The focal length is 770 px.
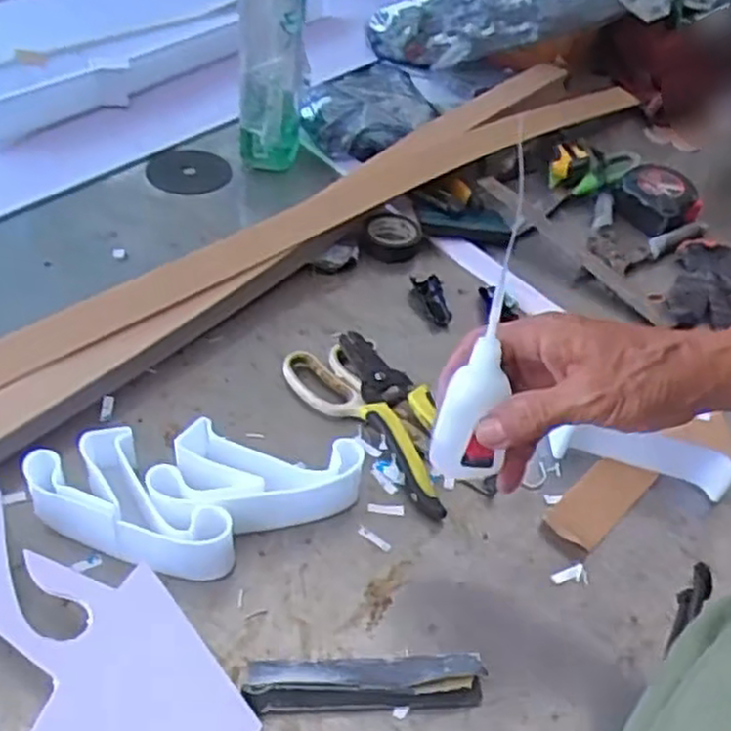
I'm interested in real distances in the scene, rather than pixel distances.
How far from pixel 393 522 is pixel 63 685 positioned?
225 millimetres

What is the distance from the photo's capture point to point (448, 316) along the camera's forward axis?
0.698m

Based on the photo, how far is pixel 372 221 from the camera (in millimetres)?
765

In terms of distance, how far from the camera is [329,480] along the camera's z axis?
0.498m

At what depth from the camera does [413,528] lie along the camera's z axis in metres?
0.525

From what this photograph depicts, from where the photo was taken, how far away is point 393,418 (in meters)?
0.573

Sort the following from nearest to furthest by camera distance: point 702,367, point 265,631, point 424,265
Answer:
point 702,367 < point 265,631 < point 424,265

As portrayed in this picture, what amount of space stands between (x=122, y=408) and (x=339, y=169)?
393 mm

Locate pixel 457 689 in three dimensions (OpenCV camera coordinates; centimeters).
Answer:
(5.2, 18.1, 43.0)

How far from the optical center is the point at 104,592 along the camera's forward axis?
43.9cm

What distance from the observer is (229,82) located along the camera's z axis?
960 mm

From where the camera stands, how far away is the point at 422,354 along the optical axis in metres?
0.645

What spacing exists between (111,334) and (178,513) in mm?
177

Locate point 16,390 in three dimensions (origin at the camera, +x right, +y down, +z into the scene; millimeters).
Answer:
(-245, 17, 540)

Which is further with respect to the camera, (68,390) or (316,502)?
(68,390)

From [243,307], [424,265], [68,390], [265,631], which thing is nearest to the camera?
[265,631]

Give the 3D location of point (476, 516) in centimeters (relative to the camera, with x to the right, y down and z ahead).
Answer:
(7.8, 10.6, 54.1)

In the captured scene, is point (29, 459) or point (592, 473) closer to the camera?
point (29, 459)

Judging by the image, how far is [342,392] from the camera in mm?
603

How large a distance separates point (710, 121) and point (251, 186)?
25.48 inches

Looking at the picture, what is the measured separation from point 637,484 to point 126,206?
1.760ft

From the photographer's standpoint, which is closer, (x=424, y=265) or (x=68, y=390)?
(x=68, y=390)

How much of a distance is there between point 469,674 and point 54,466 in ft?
0.937
